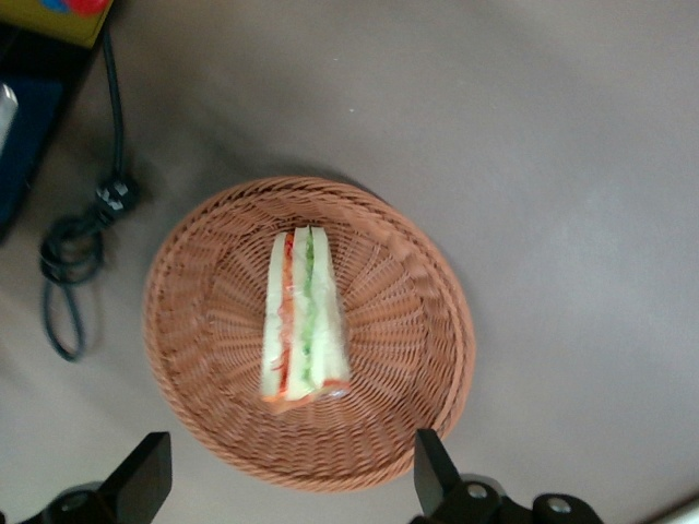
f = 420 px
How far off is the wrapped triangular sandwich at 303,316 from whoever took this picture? ~0.317 meters
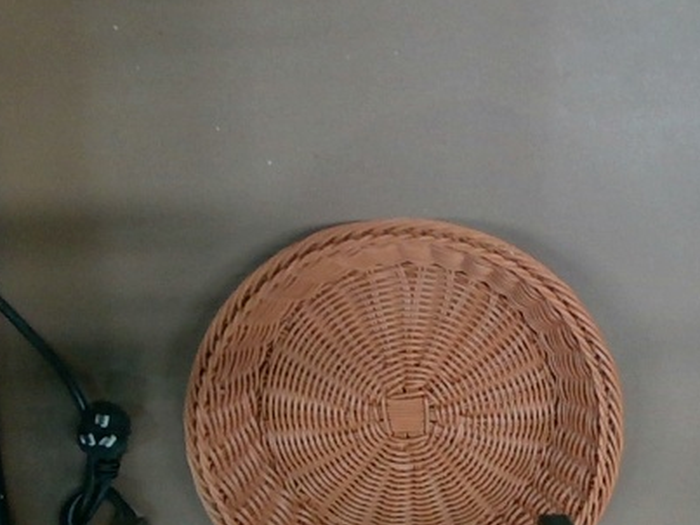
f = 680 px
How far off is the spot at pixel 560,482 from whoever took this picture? ~0.468 meters
